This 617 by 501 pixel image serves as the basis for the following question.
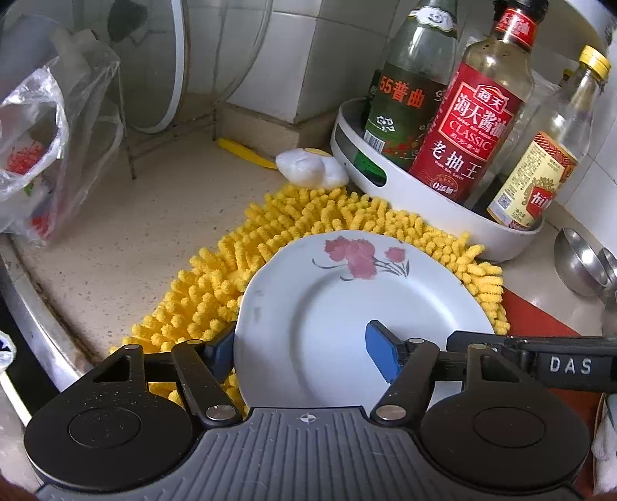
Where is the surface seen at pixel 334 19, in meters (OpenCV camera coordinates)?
(0.027, -0.253, 0.221)

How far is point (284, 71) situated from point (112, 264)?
0.245 metres

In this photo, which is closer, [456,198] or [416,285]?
[416,285]

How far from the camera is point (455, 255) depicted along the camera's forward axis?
220mm

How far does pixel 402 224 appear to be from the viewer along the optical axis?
9.27 inches

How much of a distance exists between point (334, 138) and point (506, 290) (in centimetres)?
24.7

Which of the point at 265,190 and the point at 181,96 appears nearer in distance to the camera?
the point at 181,96

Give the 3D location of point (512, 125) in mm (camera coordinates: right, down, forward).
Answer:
(159, -107, 165)

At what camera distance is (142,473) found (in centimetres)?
3.7

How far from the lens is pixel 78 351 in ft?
0.416

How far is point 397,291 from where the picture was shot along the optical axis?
179 millimetres

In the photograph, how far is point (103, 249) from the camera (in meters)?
0.185

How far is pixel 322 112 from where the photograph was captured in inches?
12.97

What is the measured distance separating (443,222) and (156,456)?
0.249m

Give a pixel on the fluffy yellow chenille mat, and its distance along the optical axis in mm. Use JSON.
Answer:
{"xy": [216, 285], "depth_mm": 165}

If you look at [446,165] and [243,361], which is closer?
[243,361]

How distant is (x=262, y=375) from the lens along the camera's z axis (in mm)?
121

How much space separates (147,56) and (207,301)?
23.8 cm
